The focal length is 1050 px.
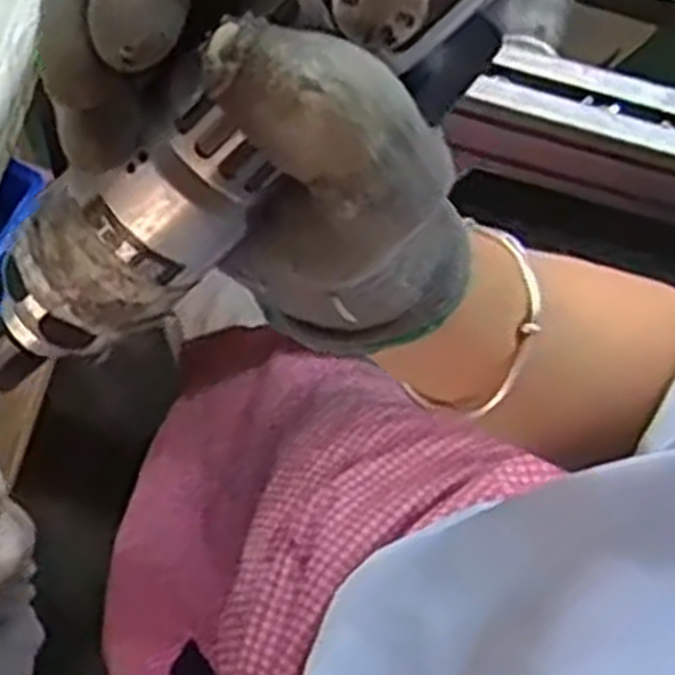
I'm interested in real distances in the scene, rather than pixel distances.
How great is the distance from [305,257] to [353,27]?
0.06 metres

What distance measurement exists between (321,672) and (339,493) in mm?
222

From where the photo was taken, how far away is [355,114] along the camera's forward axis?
196 mm

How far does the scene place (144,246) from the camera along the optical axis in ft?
0.77

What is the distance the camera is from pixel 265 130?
0.659 ft

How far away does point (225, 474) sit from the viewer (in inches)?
32.57

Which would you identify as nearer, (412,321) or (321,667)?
(412,321)

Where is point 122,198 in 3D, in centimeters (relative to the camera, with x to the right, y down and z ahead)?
(-4.8, -3.1, 23.1)

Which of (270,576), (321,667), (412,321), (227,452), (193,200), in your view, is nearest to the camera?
(193,200)

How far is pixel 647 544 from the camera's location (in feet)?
1.00

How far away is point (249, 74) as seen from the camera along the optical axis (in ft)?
0.63

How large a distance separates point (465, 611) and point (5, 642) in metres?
0.15

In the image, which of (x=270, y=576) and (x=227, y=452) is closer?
(x=270, y=576)

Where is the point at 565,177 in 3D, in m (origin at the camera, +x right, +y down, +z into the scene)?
(0.131, -0.095, 0.644)

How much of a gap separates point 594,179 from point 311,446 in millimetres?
246

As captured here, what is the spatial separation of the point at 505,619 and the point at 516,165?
1.171 ft

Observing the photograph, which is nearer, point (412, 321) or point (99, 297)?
point (99, 297)

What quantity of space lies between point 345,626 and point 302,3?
0.29 metres

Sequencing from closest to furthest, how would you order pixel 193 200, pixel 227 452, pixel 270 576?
1. pixel 193 200
2. pixel 270 576
3. pixel 227 452

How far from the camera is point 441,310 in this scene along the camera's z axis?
0.29 m

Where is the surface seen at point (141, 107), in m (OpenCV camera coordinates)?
(-0.043, -0.051, 0.227)

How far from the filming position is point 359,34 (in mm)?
202

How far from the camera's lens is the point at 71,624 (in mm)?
1154
